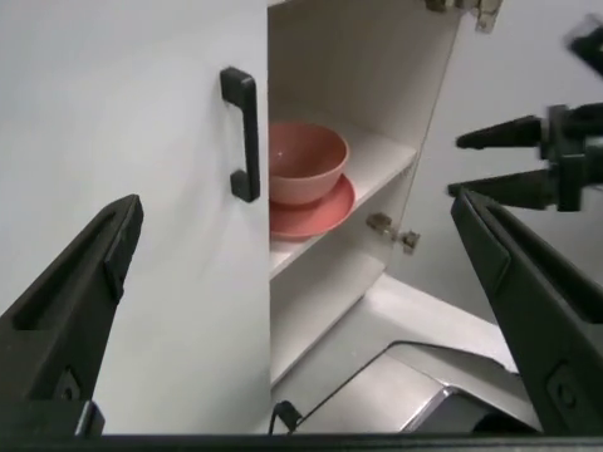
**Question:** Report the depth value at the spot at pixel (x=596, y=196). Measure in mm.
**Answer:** 597 millimeters

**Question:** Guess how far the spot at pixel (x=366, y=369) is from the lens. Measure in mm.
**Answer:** 597 millimeters

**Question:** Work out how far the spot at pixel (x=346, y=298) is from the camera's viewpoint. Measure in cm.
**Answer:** 82.9 centimeters

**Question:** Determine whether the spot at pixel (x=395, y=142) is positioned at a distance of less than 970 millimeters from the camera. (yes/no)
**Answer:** Yes

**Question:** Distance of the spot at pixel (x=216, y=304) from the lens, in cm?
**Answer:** 39.5 centimeters

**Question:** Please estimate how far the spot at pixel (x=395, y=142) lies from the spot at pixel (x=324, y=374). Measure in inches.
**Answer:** 18.7 inches

